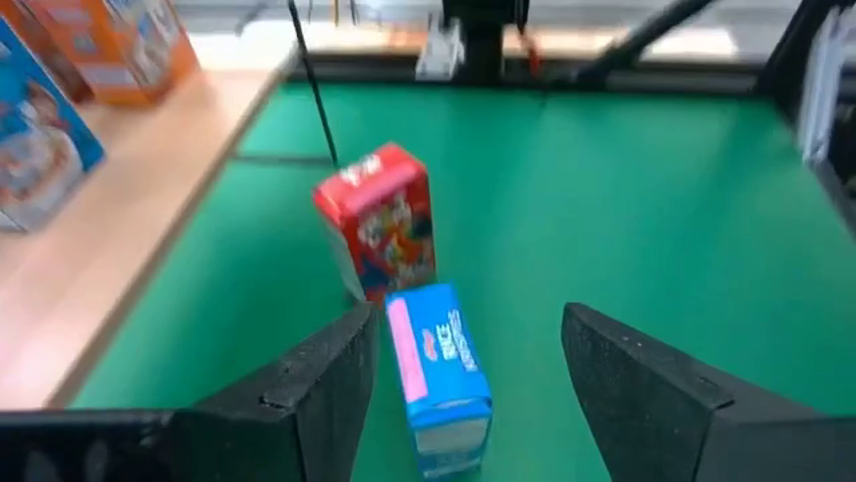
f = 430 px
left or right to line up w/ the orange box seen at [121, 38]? Pretty sure it's left.
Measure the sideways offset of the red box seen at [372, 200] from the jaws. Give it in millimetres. Something like 50 millimetres left.
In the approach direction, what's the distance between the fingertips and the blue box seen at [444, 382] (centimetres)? 7.0 centimetres or so.
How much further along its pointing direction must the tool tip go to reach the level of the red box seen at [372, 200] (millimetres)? About 179 millimetres.
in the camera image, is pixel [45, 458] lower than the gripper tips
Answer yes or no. Yes.
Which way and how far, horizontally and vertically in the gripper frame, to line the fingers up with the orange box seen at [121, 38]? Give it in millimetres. It's 216 millimetres left and 87 millimetres up.
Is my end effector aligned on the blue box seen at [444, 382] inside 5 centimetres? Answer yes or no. No
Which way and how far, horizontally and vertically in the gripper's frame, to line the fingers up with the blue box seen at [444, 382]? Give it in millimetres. Move 4 millimetres left and 73 millimetres down.
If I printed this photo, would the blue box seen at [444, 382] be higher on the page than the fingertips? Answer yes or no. No.
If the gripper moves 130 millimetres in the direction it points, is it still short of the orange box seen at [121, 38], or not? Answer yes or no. Yes
